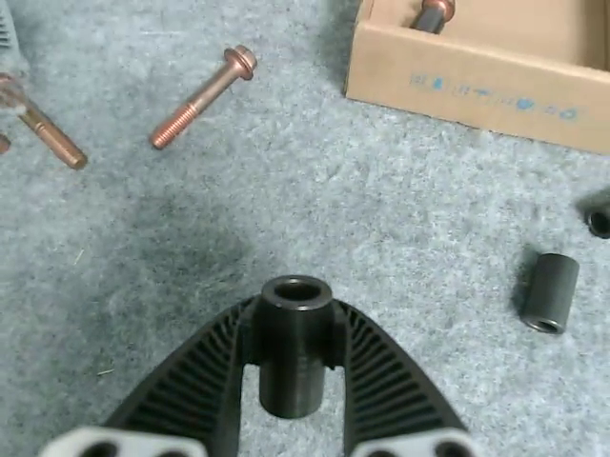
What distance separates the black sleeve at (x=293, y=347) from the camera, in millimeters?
Estimated at 110 mm.

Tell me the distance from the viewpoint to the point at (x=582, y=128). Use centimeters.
The depth is 22.1 cm.

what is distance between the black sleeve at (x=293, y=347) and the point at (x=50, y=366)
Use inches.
Straight line: 5.4 in.

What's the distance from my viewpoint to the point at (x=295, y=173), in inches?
Depth: 8.9 in.

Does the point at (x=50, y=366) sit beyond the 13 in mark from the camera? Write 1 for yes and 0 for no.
0

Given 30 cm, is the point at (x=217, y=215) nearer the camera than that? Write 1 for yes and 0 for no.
1

